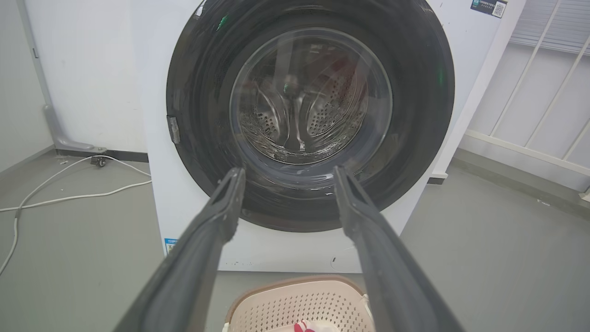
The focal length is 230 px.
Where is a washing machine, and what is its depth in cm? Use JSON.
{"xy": [296, 86], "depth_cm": 43.6}
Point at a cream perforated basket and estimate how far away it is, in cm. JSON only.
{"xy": [318, 298], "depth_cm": 52.7}
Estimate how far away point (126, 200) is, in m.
0.84
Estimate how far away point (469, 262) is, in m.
0.79
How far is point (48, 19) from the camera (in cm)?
77.1
